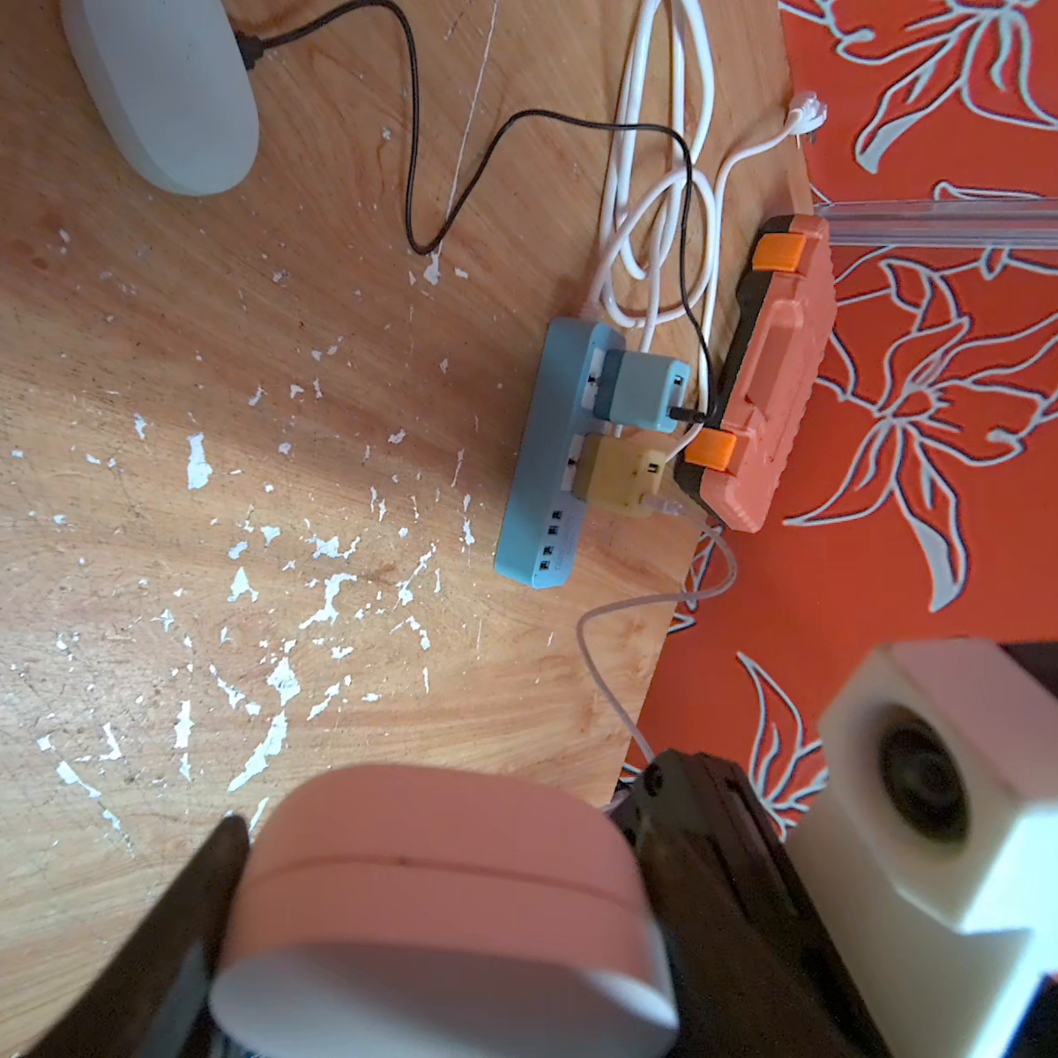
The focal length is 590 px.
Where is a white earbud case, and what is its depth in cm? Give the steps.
Pixel: (438, 879)
Opposite edges: (232, 911), (650, 911)
Size in pixels = 650 - 232 = 418 px
Physical size ≈ 5.0 cm
Depth = focal length × physical size / size in pixels = 590 × 5.0 / 418 = 7.1 cm
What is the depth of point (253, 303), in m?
0.223
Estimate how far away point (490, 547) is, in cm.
38.3
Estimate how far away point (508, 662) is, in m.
0.440
